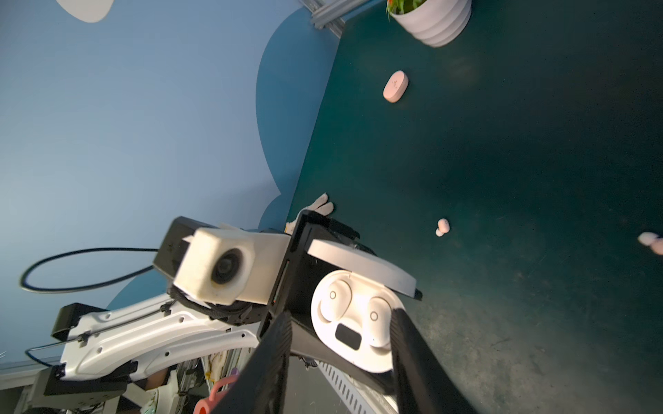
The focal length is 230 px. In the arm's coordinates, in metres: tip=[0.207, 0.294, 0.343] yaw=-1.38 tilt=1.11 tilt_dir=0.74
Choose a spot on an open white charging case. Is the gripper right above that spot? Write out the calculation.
Open white charging case: pixel (362, 354)
Spot straight below the gripper: (376, 316)
Error right in the picture: about -0.011 m
Error up in the picture: about -0.016 m
Picture right, in the arm's axes = (cos(yaw), sin(yaw)) = (cos(-1.38), sin(-1.38)) = (0.190, -0.982)
Picture up, in the arm's axes = (-sin(yaw), cos(yaw)) = (0.982, 0.190)
Move = error right * picture right + error up * picture up = -0.011 * (0.190, -0.982) + (-0.016) * (0.982, 0.190) = (-0.018, 0.008) m
New position = tip + move = (0.207, 0.294) + (-0.018, 0.008) = (0.189, 0.302) m
Distance to move = sqrt((-0.018)^2 + 0.008^2) = 0.01970 m
Lined up (within 0.02 m)? 0.01970 < 0.02, so yes
